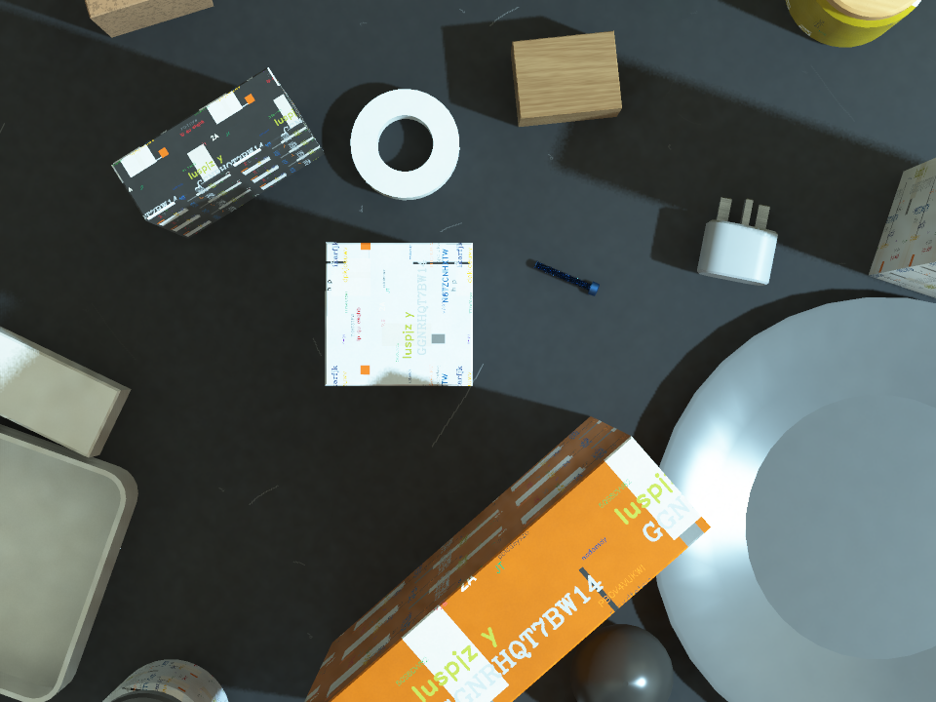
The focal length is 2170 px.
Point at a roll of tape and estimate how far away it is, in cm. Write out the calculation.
Pixel: (386, 115)
Edges: (405, 89), (405, 199)
Apparent size = 199 - 89 = 110 px
True size ≈ 6.2 cm
Distance = focal length * true size / apparent size = 2170 * 6.2 / 110 = 122.3 cm
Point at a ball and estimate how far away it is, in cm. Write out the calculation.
Pixel: (621, 667)
Edges: (571, 663), (671, 663)
Apparent size = 671 - 571 = 100 px
True size ≈ 5.5 cm
Distance = focal length * true size / apparent size = 2170 * 5.5 / 100 = 119.3 cm
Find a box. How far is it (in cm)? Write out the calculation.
Pixel: (399, 314)
Edges: (326, 314), (472, 314)
Apparent size = 472 - 326 = 146 px
True size ≈ 7.0 cm
Distance = focal length * true size / apparent size = 2170 * 7.0 / 146 = 104.0 cm
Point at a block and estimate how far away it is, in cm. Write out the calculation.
Pixel: (565, 78)
Edges: (514, 84), (617, 73)
Apparent size = sqrt((617 - 514)^2 + (84 - 73)^2) = 104 px
True size ≈ 5.8 cm
Distance = focal length * true size / apparent size = 2170 * 5.8 / 104 = 121.0 cm
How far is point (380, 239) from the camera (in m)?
1.24
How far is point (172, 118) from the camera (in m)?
1.24
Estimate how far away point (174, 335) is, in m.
1.24
